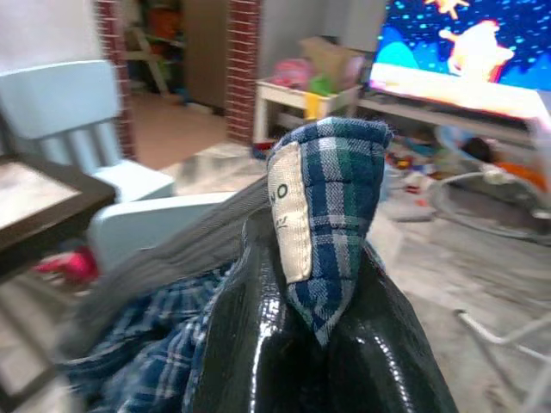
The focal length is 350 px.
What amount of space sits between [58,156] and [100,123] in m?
0.172

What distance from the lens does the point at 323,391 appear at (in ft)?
0.199

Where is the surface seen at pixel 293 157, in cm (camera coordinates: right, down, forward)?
(0.3, -1.0, 6.7)

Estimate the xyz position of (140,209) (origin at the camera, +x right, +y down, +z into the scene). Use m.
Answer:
(-0.180, 0.003, 0.456)

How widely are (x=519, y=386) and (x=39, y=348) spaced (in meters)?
1.315

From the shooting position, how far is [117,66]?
3.893ft

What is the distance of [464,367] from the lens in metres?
0.987

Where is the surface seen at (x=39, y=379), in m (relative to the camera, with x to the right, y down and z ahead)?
(-0.600, 0.435, 0.871)

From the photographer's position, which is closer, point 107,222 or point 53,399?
point 107,222

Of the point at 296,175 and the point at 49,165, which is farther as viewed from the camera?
the point at 49,165

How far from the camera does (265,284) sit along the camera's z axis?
63 millimetres

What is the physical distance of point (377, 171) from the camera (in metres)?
0.064

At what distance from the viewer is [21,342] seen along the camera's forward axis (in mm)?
927

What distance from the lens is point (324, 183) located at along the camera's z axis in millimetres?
62

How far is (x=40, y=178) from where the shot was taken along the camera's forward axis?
86.8cm

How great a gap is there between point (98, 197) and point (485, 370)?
1148mm

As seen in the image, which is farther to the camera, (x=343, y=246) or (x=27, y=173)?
(x=27, y=173)

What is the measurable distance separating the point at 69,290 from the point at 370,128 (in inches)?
48.92

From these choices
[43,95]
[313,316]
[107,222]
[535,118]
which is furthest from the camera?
[43,95]

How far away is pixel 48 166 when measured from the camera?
35.71 inches

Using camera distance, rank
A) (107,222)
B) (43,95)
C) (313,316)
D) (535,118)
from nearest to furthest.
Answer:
(313,316) → (107,222) → (535,118) → (43,95)

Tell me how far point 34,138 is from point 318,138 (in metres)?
1.196

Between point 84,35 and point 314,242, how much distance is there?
1.301 meters
